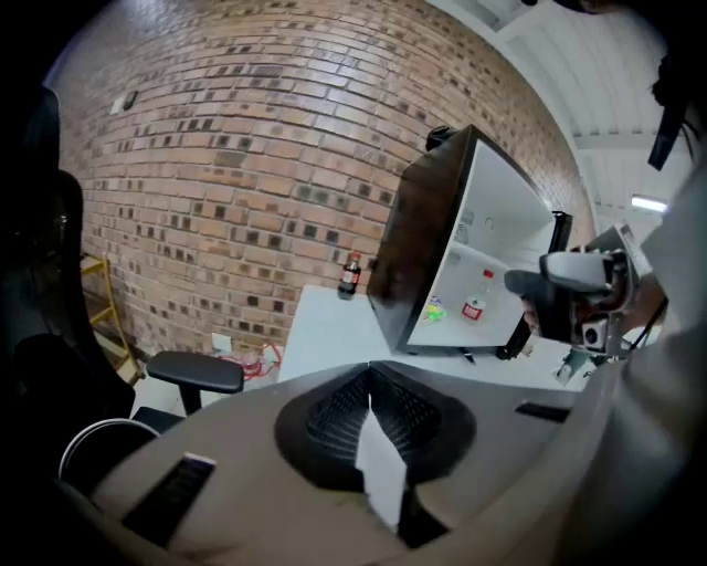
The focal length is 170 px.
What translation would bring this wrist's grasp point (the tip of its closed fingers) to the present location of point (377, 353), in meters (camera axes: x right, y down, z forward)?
(0.022, 0.110, 0.254)

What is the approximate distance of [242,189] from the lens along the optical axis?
1.500ft

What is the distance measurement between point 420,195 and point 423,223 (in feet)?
0.343

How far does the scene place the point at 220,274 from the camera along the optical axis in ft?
1.704

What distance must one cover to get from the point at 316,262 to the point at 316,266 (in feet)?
0.055

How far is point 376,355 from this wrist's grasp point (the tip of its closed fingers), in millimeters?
270

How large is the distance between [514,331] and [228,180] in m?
1.056

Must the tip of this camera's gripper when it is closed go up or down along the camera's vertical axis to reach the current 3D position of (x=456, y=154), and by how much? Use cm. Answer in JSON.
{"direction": "up", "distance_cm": 31.0}

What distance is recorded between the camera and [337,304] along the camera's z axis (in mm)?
541

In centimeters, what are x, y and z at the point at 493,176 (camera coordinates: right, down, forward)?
(29.6, -24.2, 28.9)

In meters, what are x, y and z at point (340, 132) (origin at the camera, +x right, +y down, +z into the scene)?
(-0.082, -0.528, 0.470)

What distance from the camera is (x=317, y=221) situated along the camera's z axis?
0.557m

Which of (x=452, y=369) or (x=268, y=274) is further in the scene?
(x=268, y=274)

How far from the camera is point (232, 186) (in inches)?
17.45

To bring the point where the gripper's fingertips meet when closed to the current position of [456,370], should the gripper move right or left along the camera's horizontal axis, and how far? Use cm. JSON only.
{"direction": "right", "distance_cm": 21.6}

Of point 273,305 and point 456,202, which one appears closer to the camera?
point 456,202

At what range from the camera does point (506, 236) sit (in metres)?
0.472

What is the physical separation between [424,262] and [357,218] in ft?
1.191

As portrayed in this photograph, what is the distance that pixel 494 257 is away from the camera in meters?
0.512

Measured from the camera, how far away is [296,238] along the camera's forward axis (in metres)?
0.557

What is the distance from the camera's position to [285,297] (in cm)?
61.2

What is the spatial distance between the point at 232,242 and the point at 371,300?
1.788 feet

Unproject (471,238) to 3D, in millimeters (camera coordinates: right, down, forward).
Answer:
(374, -153, 519)

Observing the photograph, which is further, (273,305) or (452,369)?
(273,305)

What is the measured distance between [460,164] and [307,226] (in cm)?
48.5
